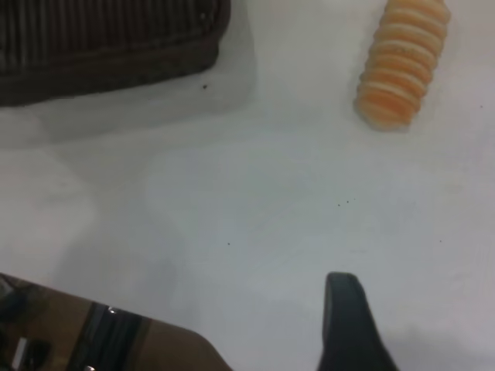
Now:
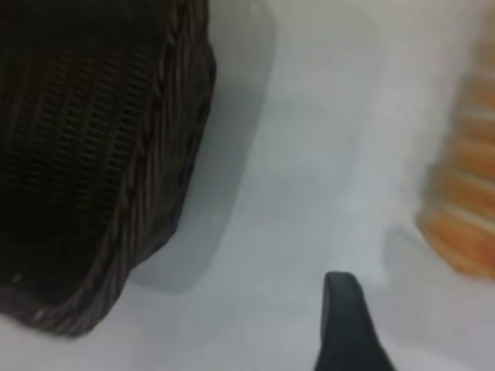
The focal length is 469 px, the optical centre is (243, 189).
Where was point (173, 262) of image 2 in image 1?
[213, 149]
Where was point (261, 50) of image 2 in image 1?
[271, 29]
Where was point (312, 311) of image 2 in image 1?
[306, 168]
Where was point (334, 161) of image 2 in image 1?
[316, 86]
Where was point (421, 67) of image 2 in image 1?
[363, 36]
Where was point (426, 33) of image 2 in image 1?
[365, 20]
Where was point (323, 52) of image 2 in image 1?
[308, 30]
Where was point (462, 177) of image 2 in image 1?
[389, 71]
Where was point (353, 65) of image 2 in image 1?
[325, 36]
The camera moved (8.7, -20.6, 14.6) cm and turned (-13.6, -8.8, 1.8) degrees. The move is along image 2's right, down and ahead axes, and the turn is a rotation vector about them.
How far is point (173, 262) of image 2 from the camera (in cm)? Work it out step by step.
Match in image 1: (213, 149)
Lens distortion: small
Without the rotation = (213, 149) rotated by (13.6, 8.8, -1.8) degrees = (283, 32)
Parallax in y = 32 - 262 = -230 px
Pixels from centre = 32 - 189 = -157 px
Depth = (focal length * move down - pixels from centre * move ahead) / parallax = (469 * (-20.6) - (-157) * 14.6) / (-230) = (-9661.4 - (-2292.2)) / (-230) = -7369.2 / (-230) = 32.0 cm
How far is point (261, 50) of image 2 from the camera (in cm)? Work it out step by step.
Match in image 1: (271, 29)
Lens distortion: small
Without the rotation = (271, 29) rotated by (13.6, 8.8, -1.8) degrees = (345, -117)
Parallax in y = -117 - 50 = -167 px
Pixels from centre = -117 - 189 = -306 px
Depth = (focal length * move down - pixels from centre * move ahead) / parallax = (469 * (-20.6) - (-306) * 14.6) / (-167) = (-9661.4 - (-4467.6)) / (-167) = -5193.8 / (-167) = 31.1 cm
